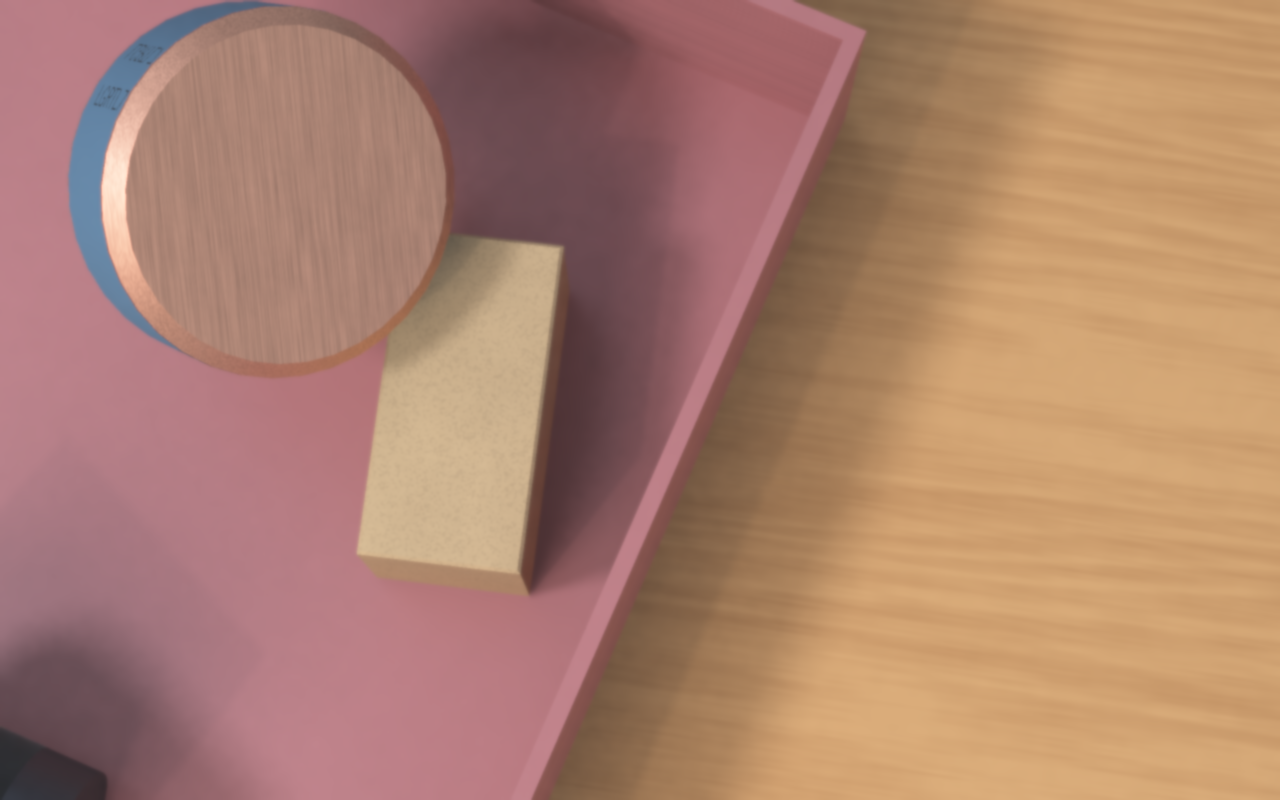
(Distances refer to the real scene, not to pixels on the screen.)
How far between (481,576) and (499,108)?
0.435 ft

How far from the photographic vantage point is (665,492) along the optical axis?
0.640 metres

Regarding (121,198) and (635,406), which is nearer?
(121,198)

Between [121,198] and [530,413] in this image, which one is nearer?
[121,198]

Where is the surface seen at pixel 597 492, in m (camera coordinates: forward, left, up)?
(0.711, 0.011, -0.024)

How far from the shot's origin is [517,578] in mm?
668

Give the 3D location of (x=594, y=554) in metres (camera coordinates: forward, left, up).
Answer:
(0.708, 0.012, -0.040)

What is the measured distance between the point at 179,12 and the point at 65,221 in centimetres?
6.4

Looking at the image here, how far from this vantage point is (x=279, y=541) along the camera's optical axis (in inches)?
27.93

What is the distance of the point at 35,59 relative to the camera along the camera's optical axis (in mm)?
733

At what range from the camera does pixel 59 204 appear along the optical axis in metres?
0.726

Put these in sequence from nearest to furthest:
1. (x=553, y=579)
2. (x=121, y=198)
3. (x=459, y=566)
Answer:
(x=121, y=198)
(x=459, y=566)
(x=553, y=579)

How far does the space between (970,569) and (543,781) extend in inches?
5.27

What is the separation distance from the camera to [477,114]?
0.729m

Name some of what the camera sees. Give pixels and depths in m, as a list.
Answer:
- can [261, 187]: 0.622 m

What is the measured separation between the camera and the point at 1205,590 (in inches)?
27.91

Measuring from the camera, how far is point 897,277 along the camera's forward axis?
2.375ft

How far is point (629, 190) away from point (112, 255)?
162 mm
